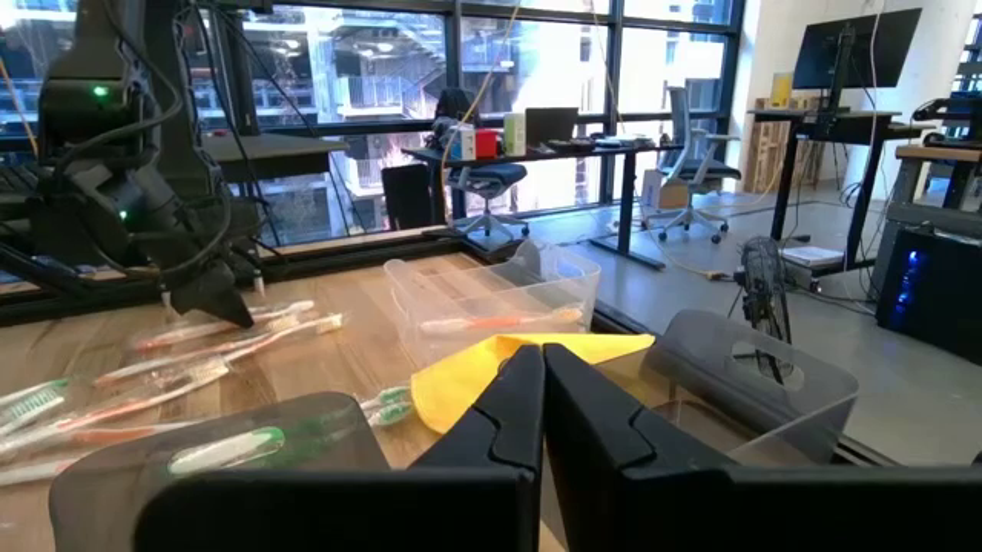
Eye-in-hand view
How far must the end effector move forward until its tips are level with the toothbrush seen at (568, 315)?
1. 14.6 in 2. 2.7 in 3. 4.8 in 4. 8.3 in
1
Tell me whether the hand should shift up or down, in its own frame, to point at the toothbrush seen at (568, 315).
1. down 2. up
1
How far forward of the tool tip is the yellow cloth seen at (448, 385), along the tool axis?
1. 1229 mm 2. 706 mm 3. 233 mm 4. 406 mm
3
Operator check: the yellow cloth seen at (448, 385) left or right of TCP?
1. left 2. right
1
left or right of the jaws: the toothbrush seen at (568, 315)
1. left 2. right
2
